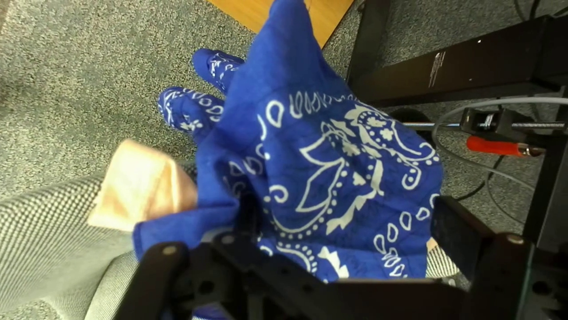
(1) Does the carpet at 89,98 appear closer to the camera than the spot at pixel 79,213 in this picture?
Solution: no
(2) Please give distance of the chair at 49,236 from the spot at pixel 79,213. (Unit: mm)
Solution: 23 millimetres
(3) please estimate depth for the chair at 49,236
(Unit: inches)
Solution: 6.7 inches or so.
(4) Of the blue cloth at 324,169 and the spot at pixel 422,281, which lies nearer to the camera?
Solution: Pretty sure it's the spot at pixel 422,281.
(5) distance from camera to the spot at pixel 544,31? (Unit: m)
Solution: Close to 0.369 metres.
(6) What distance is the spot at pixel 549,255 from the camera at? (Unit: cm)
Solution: Depth: 11.4 centimetres.
